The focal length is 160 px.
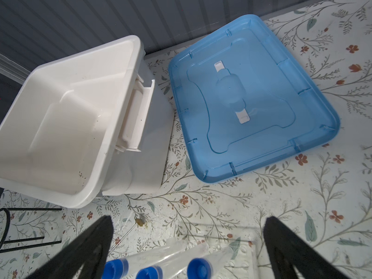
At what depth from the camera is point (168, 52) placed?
0.47 m

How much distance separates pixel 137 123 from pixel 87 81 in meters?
0.24

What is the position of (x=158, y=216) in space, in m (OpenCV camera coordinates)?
(-0.053, 0.141, 0.309)

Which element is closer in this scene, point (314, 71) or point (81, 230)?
point (314, 71)

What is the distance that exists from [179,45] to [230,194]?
1.393 feet

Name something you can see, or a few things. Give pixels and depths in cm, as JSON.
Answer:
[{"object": "blue lid", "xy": [251, 96], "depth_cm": 30.8}]

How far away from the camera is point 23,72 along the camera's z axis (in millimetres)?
655

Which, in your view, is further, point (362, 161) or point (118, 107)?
point (362, 161)

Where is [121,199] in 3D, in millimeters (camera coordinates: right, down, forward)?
(-145, 125, 358)

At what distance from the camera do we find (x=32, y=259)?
402 mm

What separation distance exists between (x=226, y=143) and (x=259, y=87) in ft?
0.41

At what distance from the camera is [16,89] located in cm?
65.0

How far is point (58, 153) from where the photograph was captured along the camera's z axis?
1.313 feet

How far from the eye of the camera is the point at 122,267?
141 mm

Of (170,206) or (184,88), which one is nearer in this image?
(170,206)

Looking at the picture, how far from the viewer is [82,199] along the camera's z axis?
16.6cm

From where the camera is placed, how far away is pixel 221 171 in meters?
0.29

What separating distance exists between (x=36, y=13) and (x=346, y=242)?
817mm
